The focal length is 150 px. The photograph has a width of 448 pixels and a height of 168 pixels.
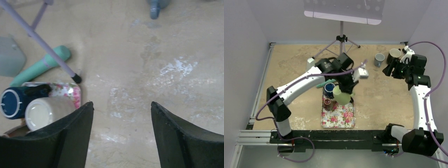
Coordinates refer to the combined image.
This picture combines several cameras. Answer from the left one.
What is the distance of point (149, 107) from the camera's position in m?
0.35

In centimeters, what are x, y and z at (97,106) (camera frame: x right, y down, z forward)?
(-3.8, 5.8, 39.9)

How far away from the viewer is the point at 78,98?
41.8cm

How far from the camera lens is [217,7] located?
0.972 feet

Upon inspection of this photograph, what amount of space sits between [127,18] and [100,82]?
0.17 meters

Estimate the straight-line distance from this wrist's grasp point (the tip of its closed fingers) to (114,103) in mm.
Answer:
235

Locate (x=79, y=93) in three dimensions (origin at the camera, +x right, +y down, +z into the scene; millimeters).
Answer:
(-86, 25, 417)

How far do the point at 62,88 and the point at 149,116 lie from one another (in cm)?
25.0

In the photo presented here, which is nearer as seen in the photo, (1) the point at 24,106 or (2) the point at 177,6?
(2) the point at 177,6

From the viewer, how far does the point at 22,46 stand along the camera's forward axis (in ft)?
1.66

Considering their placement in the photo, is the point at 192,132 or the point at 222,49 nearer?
the point at 192,132

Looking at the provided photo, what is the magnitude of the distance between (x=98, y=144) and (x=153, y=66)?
0.24 meters

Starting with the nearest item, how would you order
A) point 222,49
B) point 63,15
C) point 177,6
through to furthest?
1. point 222,49
2. point 177,6
3. point 63,15

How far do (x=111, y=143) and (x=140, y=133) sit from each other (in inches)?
3.18

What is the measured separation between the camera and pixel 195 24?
0.31 metres

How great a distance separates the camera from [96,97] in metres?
0.40

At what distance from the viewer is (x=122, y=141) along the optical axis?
0.37 meters

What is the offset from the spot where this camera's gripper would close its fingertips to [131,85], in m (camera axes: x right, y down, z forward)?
(0.039, -0.023, 0.217)

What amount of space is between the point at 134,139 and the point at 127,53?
0.21 metres

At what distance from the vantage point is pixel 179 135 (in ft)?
0.23

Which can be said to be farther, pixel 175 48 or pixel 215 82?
pixel 175 48

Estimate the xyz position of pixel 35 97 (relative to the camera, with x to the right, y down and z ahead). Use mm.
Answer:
(-204, 35, 420)

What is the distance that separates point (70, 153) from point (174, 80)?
0.969 ft

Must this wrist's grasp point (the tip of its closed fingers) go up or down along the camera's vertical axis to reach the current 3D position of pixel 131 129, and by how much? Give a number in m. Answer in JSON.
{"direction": "down", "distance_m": 0.081}

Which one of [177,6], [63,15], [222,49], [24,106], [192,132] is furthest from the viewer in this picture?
[63,15]

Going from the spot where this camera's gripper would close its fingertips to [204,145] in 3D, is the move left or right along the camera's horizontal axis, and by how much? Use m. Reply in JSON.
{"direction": "right", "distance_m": 0.021}

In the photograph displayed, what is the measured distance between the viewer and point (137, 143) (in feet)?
1.17
